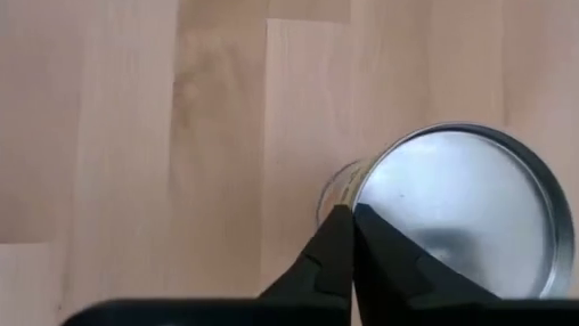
**How far back from the lens is the spot at pixel 215,283?**
19.0 centimetres

**Given the spot at pixel 409,182 and the spot at pixel 184,283, return the one farther from the camera.**
The spot at pixel 184,283

**Let me know the depth of the spot at pixel 169,194.**
19.2 centimetres

**How much distance separates the camera from the spot at pixel 133,75?**
19.5 centimetres

**Please verify whether the lens is less than 40 centimetres from the spot at pixel 360,3. Return a boolean.**
True

**How far is the spot at pixel 133,75 away from the spot at pixel 5,8?**
6.9 centimetres

